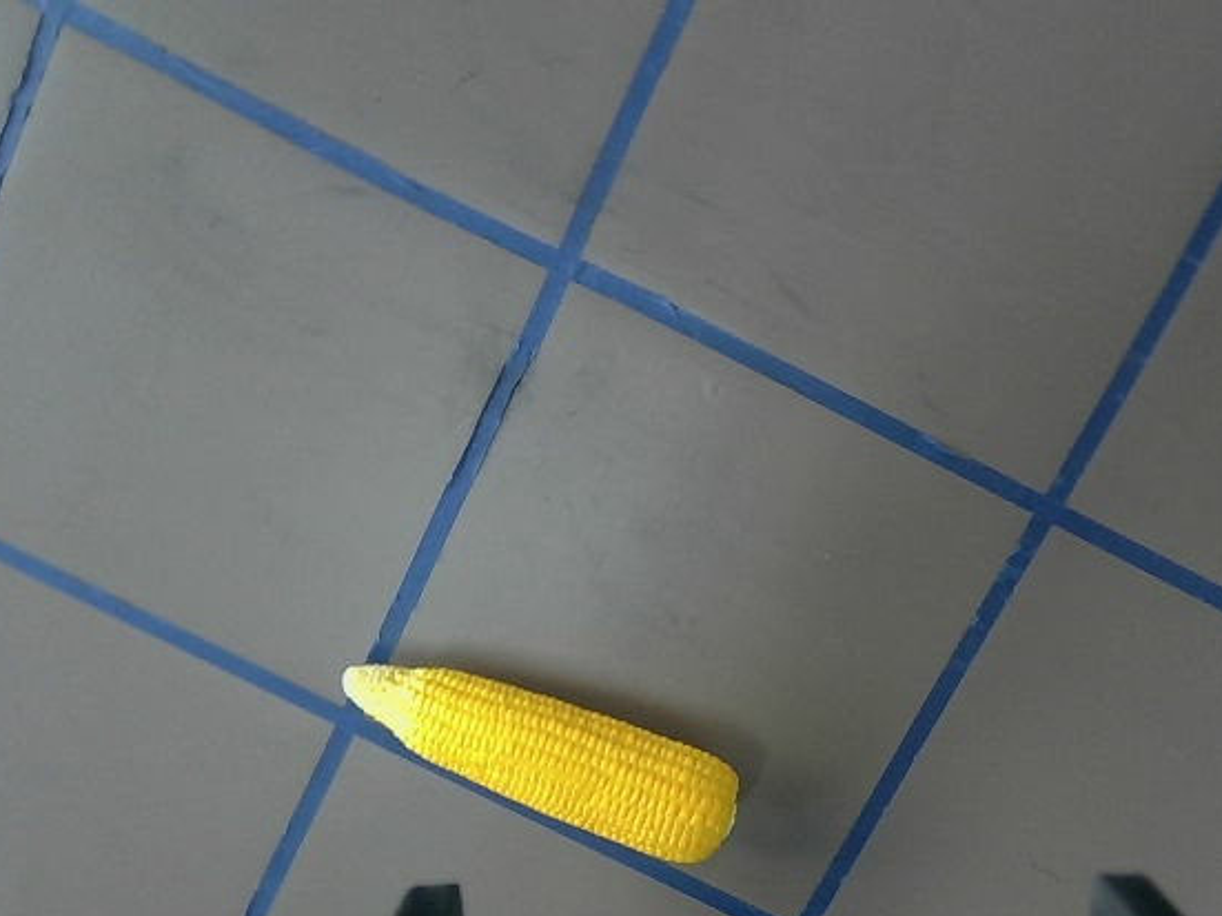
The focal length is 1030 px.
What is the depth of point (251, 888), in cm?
50.3
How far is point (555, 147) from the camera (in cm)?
43.9
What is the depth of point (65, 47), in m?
0.439
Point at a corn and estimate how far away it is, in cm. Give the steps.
Location: (642, 788)
Endpoints: (344, 681), (731, 822)
Apparent span = √((731 − 344)² + (822 − 681)²) = 412 px
Actual span ≈ 18.3 cm
Depth = focal length × actual span / apparent span = 1030 × 18.3 / 412 = 45.8 cm
